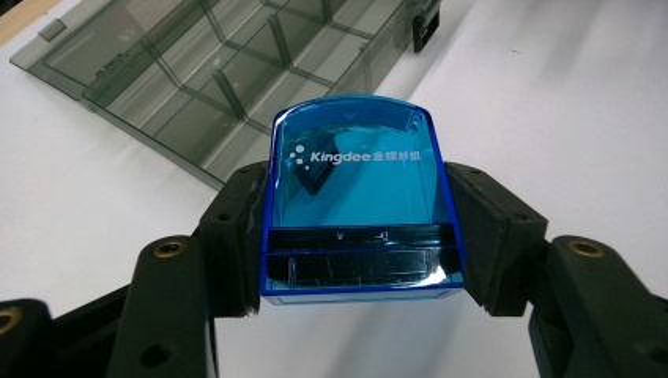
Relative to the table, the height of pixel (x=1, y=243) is 0.0 inches.
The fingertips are 2.5 inches off the table.
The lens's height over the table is 6.4 inches.
